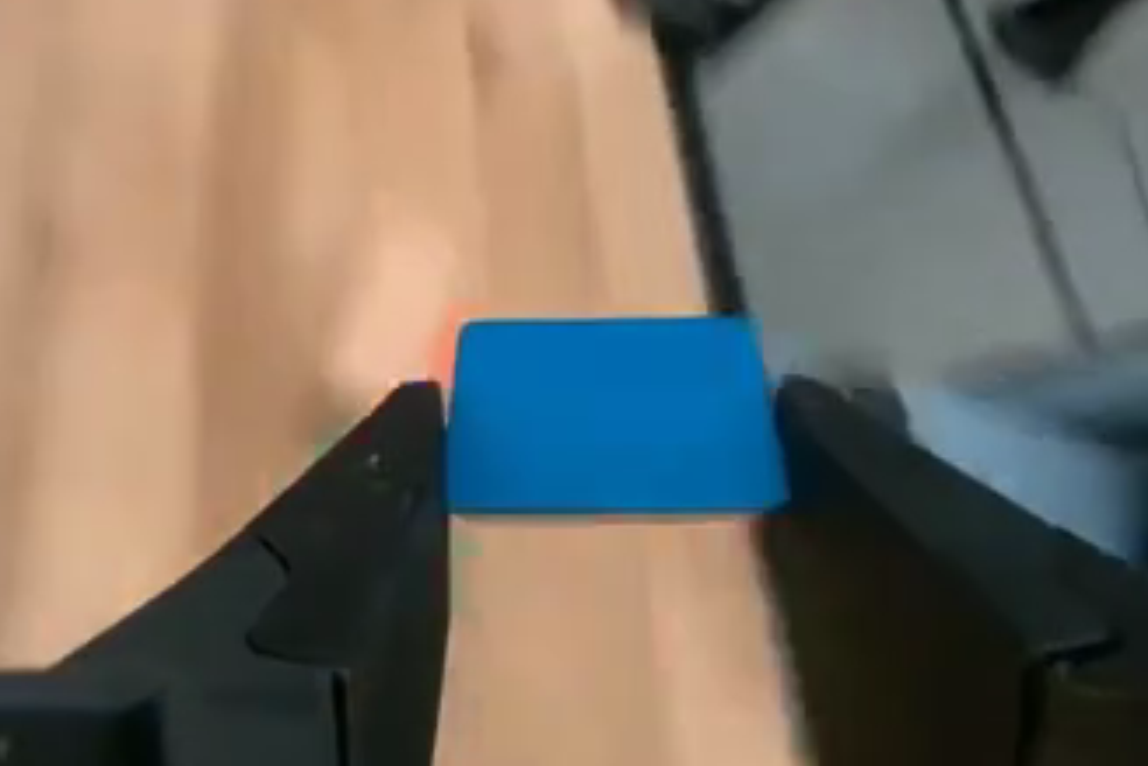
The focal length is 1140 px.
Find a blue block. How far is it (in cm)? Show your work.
Location: (610, 410)
Edges: (453, 416), (771, 416)
Span in pixels = 771 - 453 = 318 px
Actual span ≈ 2.8 cm
Distance = focal length * actual span / span in pixels = 1140 * 2.8 / 318 = 10.0 cm
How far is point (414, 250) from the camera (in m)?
0.312
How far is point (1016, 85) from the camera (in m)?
2.502
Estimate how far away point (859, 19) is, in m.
2.303
